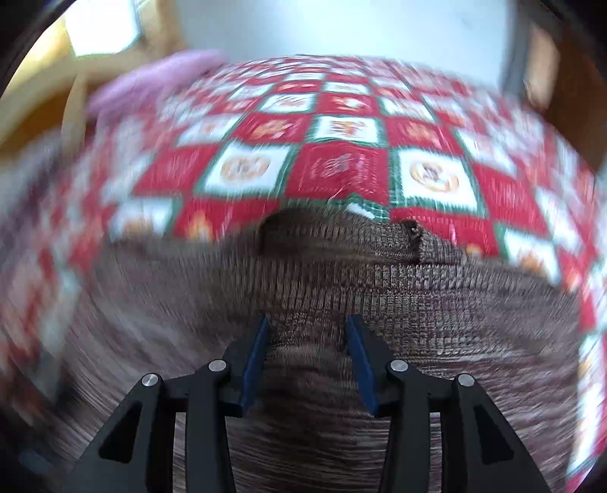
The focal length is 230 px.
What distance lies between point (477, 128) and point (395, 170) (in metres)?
0.26

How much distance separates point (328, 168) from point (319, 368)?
0.18m

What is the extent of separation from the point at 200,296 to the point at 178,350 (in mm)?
40

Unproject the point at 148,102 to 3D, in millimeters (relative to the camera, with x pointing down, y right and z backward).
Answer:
(-540, -535, -515)

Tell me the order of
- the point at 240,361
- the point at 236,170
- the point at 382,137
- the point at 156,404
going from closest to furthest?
the point at 156,404, the point at 240,361, the point at 236,170, the point at 382,137

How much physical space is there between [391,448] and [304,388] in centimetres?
7.3

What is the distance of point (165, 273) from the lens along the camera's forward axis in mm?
154

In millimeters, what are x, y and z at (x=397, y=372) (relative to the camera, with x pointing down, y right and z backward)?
(39, 32, -70)

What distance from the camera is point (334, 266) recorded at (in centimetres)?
14.6

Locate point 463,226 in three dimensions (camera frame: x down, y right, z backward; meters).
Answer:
(-0.029, 0.133, -0.163)

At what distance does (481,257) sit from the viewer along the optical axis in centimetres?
14.4

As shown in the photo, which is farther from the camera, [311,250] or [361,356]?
[311,250]

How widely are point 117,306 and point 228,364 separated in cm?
13.7

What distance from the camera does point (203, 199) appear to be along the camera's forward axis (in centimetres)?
20.0

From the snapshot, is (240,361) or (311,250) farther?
(311,250)

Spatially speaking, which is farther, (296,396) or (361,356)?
(296,396)

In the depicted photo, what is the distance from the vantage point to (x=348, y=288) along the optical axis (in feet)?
0.46

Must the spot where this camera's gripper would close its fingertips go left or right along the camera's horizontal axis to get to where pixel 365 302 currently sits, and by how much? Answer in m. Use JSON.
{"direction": "right", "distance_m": 0.034}

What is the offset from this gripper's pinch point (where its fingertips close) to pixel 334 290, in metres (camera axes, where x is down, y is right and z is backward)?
(-0.019, 0.016, -0.010)

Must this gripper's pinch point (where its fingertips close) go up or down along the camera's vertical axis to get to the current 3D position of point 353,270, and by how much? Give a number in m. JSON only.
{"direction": "up", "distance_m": 0.031}

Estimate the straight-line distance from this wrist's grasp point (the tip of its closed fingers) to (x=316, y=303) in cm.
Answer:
1.4

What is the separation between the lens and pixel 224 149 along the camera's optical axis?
0.24m

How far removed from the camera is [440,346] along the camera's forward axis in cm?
11.6

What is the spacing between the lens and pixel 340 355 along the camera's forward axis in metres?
0.12

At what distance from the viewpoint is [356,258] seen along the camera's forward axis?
148 millimetres

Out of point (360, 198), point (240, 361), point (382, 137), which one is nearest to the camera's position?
point (240, 361)

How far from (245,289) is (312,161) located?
15.1 cm
